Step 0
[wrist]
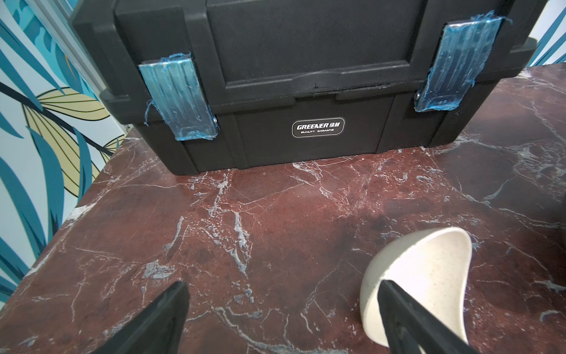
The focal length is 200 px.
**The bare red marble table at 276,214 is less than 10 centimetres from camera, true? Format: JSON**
{"answer": false}

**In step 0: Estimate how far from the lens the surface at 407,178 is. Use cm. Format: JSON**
{"answer_cm": 23.7}

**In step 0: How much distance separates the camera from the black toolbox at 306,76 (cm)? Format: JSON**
{"answer_cm": 18.0}

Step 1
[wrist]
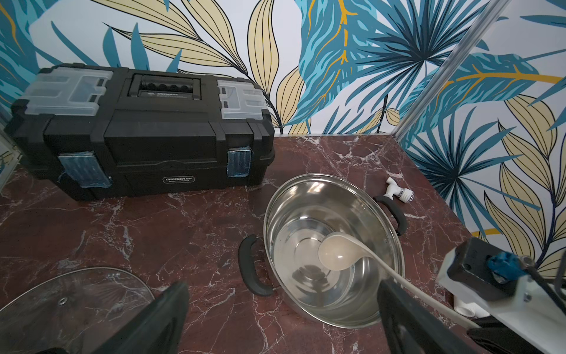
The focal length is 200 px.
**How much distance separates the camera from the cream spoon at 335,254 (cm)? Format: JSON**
{"answer_cm": 37.3}

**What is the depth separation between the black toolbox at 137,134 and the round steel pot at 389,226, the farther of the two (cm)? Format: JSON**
{"answer_cm": 7.2}

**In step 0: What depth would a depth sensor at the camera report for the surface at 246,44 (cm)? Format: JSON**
{"answer_cm": 16.3}

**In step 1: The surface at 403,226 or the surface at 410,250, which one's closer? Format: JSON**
{"answer": "surface at 403,226"}

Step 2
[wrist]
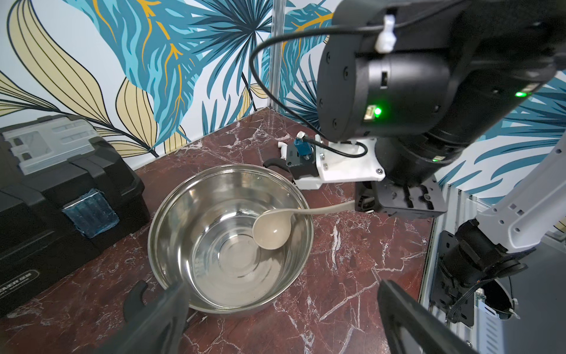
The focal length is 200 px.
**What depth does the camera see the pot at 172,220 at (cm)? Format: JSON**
{"answer_cm": 34.1}

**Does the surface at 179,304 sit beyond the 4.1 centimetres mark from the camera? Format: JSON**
{"answer": true}

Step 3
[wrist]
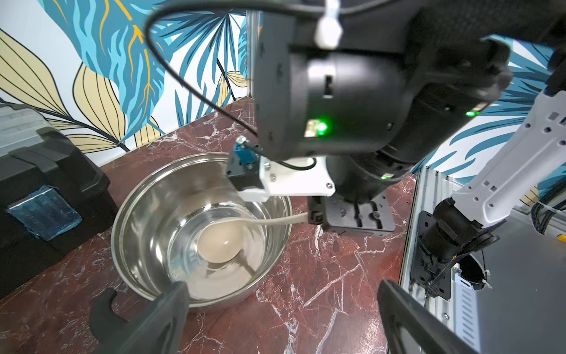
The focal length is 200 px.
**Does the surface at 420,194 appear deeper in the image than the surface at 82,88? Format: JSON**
{"answer": true}

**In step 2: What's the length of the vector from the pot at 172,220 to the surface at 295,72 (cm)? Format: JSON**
{"answer_cm": 69.6}

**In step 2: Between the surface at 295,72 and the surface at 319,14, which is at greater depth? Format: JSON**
{"answer": "surface at 295,72"}

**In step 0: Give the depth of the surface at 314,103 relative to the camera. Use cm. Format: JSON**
{"answer_cm": 20.1}

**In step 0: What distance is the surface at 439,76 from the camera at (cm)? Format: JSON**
{"answer_cm": 18.1}

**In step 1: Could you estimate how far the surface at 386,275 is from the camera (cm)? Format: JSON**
{"answer_cm": 35.5}

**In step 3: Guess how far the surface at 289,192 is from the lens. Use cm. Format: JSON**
{"answer_cm": 17.3}

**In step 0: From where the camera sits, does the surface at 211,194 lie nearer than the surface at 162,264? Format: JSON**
{"answer": false}

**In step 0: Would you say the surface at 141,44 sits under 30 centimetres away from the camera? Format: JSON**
{"answer": true}

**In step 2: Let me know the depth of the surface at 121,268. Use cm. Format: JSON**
{"answer_cm": 36.8}

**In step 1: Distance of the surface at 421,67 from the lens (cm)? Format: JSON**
{"answer_cm": 66.4}

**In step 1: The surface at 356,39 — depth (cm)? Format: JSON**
{"answer_cm": 53.8}

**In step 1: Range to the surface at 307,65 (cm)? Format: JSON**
{"answer_cm": 55.2}

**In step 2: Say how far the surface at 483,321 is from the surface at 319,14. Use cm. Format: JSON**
{"answer_cm": 84.2}

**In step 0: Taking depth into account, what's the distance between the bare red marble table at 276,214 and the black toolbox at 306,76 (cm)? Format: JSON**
{"answer_cm": 13.5}

